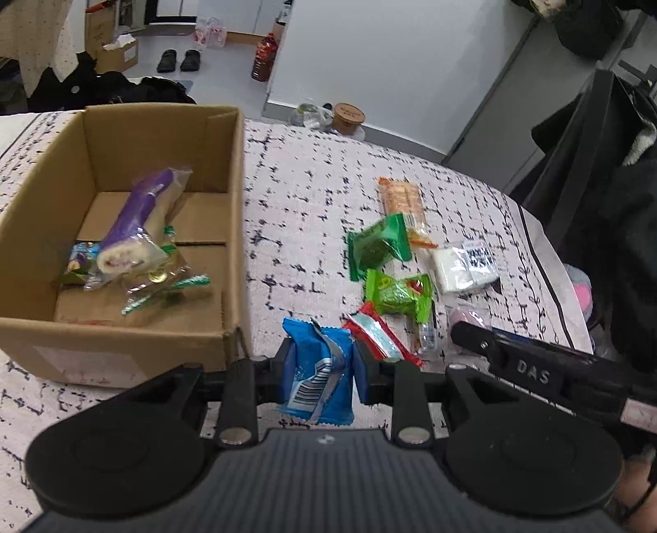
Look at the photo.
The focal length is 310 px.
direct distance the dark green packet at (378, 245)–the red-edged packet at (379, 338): 7.6 cm
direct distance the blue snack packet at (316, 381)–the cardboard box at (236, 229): 8.2 cm
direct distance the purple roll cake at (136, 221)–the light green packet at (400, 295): 20.5 cm
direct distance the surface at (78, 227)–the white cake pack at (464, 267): 36.3 cm
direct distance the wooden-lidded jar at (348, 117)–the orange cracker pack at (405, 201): 96.3 cm
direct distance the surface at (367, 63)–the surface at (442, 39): 34.0 cm
